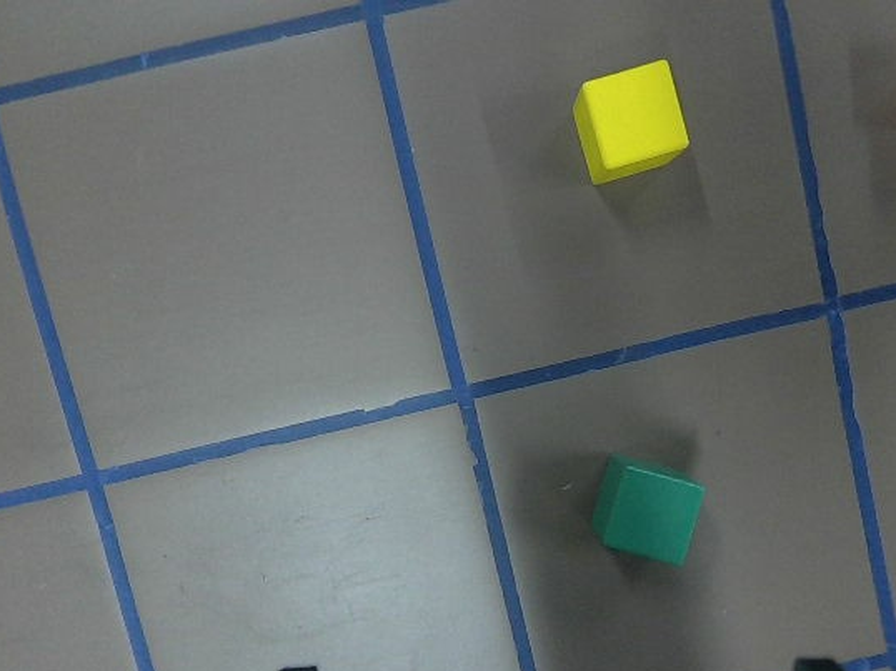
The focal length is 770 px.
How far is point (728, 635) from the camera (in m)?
0.508
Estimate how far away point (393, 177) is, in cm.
47.5
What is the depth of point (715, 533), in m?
0.502
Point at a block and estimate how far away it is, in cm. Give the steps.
Position in the image: (628, 115)
Edge pixels: (580, 136), (679, 107)
Apparent size = √((679 − 580)² + (136 − 107)²) = 103 px
Real size ≈ 5.7 cm
Distance from the camera = focal length × real size ÷ apparent size = 770 × 5.7 ÷ 103 = 42.6 cm
